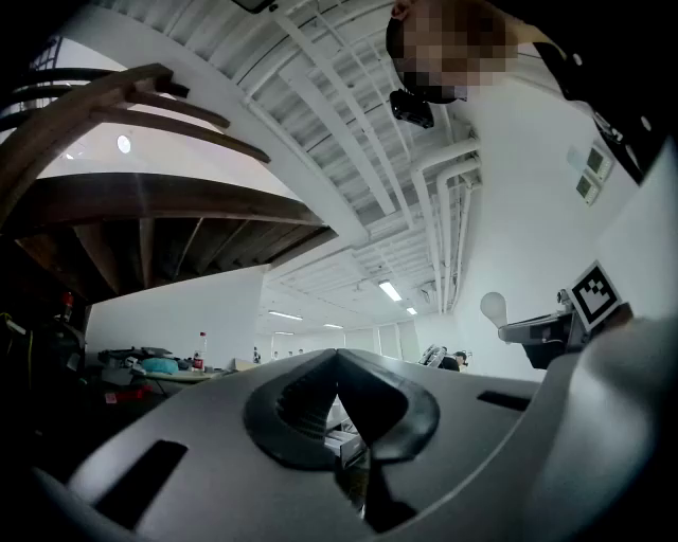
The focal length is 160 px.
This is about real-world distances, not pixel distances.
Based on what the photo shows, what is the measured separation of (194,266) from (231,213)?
103.6 cm

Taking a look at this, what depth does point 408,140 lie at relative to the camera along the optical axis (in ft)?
2.756

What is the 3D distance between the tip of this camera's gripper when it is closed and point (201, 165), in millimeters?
1015

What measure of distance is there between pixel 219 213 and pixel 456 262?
2950 mm

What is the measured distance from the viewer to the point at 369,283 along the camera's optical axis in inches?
111.42

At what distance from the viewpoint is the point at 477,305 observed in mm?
2098

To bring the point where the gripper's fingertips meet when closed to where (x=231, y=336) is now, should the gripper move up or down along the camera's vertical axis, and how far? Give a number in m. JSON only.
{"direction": "down", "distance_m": 0.694}

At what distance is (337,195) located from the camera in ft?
3.901

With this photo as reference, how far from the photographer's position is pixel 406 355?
4.870 m

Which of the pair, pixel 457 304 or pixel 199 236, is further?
pixel 457 304

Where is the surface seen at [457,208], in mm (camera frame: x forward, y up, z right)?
(1312, 640, 1223)

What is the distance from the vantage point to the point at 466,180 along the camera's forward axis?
92.0 centimetres

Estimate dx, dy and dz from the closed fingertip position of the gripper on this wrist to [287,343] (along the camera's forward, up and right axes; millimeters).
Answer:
(5692, -2765, -1862)

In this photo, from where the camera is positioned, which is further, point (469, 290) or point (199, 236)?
point (469, 290)

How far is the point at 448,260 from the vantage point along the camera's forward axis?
189.5 cm

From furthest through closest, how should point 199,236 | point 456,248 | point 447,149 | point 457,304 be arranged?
point 457,304
point 456,248
point 199,236
point 447,149

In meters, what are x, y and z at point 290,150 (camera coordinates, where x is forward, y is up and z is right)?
(0.860, 0.775, -0.283)

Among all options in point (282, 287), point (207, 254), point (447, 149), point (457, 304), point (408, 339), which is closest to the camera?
point (447, 149)

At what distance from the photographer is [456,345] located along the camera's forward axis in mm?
4175

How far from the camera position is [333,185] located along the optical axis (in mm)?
1228

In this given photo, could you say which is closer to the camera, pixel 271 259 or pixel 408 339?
pixel 271 259

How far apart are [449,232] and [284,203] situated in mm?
1583

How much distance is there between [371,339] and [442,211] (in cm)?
528.4

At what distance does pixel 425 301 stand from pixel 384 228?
3.752 metres

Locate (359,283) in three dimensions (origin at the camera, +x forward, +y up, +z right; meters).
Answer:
(2.693, -0.198, 0.418)

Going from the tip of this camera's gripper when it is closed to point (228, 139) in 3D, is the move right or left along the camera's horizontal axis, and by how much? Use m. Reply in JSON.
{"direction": "left", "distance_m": 0.587}

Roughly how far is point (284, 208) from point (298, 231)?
1.826 ft
